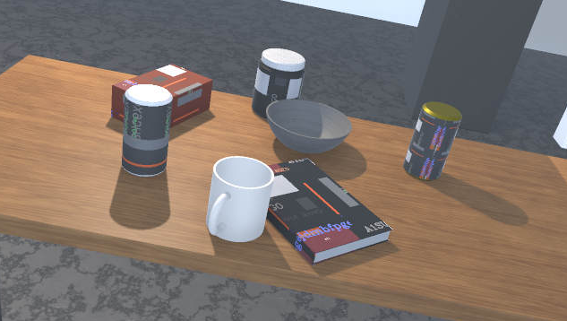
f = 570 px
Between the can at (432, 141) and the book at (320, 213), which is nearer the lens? the book
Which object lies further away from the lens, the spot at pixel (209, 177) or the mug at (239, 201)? the spot at pixel (209, 177)
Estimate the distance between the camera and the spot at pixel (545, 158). 1.163 meters
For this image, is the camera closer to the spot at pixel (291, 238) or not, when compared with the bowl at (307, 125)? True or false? true
